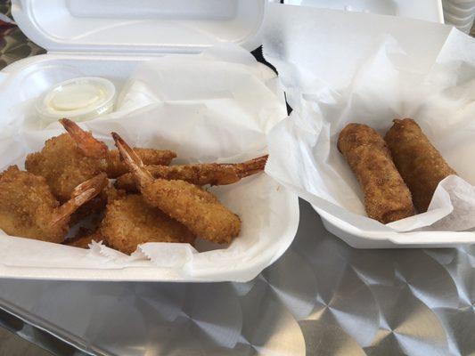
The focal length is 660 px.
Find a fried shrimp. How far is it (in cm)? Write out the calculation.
Position in the image: (198, 173)
Opposite edges: (116, 182), (264, 165)
Size in pixels = sqrt((264 - 116)^2 + (182 - 165)^2) = 149 px
Actual size: about 11.3 cm
Distance = focal length * actual size / size in pixels = 660 * 11.3 / 149 = 50.1 cm
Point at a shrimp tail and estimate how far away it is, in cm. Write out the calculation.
Position in the image: (80, 198)
Opposite edges: (51, 223), (105, 174)
Size in pixels = sqrt((105 - 51)^2 + (223 - 174)^2) = 73 px
Actual size: about 5.4 cm
Distance = focal length * actual size / size in pixels = 660 * 5.4 / 73 = 48.8 cm
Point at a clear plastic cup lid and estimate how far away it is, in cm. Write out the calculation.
Position in the image: (77, 99)
Opposite edges: (36, 108), (115, 92)
Size in pixels = sqrt((115 - 36)^2 + (108 - 92)^2) = 81 px
Actual size: about 7.1 cm
Distance = focal length * actual size / size in pixels = 660 * 7.1 / 81 = 57.9 cm
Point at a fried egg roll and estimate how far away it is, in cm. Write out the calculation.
Position in the image: (375, 173)
Opposite edges: (349, 124), (399, 219)
Size in pixels = sqrt((399 - 349)^2 + (219 - 124)^2) = 107 px
Actual size: about 8.6 cm
Distance = focal length * actual size / size in pixels = 660 * 8.6 / 107 = 53.0 cm
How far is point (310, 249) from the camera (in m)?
0.499
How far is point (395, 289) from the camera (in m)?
0.475
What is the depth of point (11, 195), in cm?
48.3
